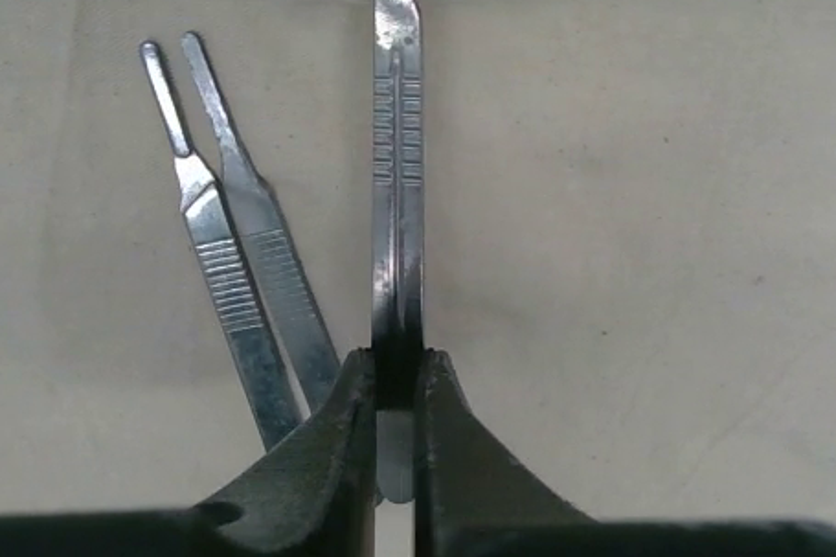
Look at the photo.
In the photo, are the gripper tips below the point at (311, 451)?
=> No
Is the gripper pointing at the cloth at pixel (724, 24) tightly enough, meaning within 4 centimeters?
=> No
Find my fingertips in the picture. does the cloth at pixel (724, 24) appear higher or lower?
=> Higher
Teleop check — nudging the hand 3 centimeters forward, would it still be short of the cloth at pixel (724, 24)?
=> Yes
